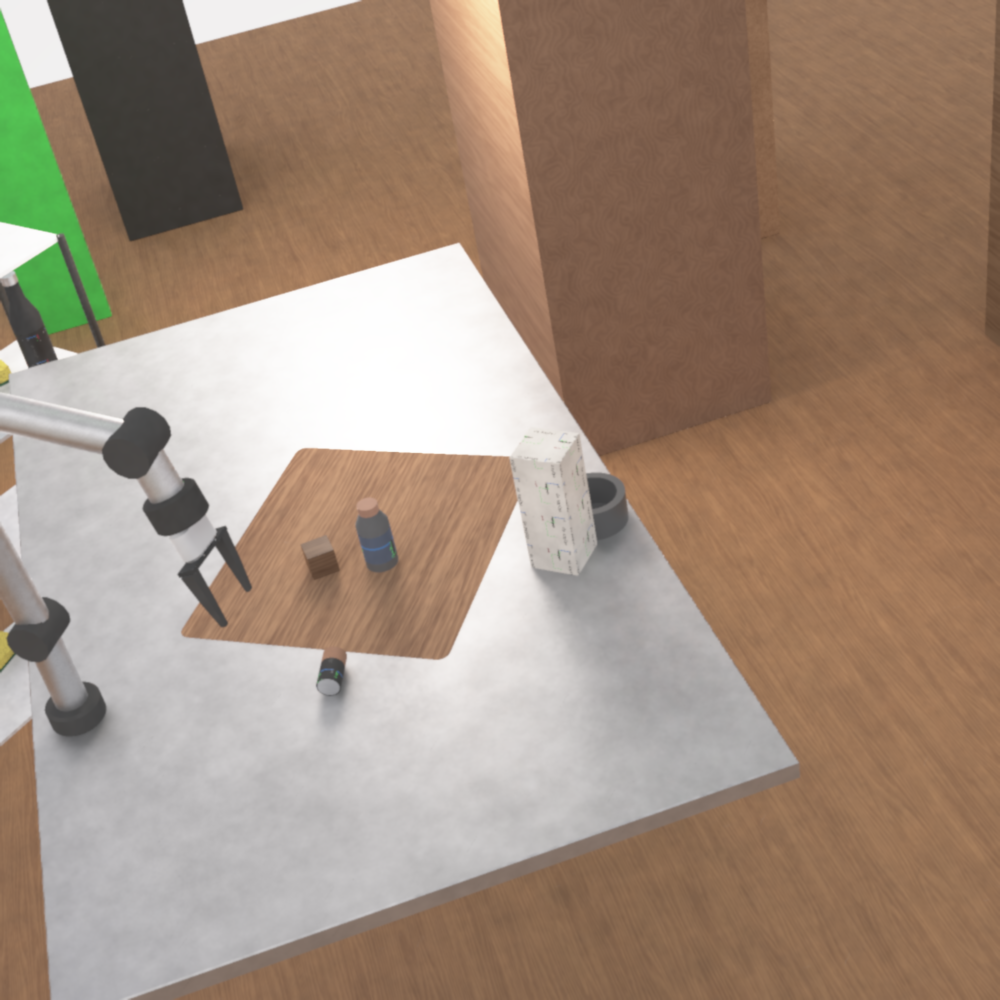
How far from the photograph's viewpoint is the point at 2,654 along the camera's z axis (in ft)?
10.540

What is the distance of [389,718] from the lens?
6.434 feet

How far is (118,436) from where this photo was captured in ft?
5.620

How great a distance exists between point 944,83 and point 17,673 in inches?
130.61

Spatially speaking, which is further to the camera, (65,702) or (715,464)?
(715,464)

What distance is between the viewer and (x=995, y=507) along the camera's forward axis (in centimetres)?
311.7

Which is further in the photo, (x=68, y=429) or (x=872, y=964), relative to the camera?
(x=872, y=964)

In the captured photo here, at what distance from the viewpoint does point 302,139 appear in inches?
205.94

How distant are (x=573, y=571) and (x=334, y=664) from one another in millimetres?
360

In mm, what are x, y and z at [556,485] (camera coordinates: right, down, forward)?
(76, -19, 2033)

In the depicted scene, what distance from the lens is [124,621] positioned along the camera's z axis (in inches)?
86.97

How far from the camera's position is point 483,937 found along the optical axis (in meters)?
2.479

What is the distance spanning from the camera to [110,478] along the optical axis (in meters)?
2.515

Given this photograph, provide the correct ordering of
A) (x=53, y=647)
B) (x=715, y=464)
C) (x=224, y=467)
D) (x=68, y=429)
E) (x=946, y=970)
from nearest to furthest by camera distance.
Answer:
(x=68, y=429)
(x=53, y=647)
(x=946, y=970)
(x=224, y=467)
(x=715, y=464)

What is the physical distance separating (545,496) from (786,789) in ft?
2.864

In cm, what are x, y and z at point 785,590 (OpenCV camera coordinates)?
(56.8, 18.0, 302.1)

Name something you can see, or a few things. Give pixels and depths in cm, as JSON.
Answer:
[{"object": "bottle", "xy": [375, 536], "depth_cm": 216.2}, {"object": "box", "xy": [554, 500], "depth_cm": 205.2}]

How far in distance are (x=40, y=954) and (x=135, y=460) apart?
125.9 centimetres
